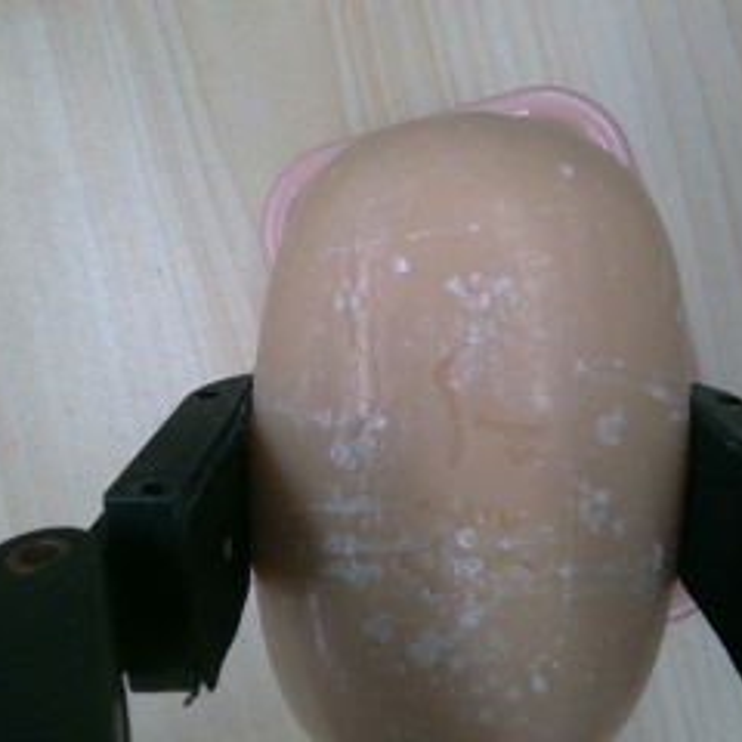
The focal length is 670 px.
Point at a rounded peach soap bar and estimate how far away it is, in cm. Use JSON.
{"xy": [477, 363], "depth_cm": 7.2}
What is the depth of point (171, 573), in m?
0.07
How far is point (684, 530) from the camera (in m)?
0.09
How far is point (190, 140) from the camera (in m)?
0.18
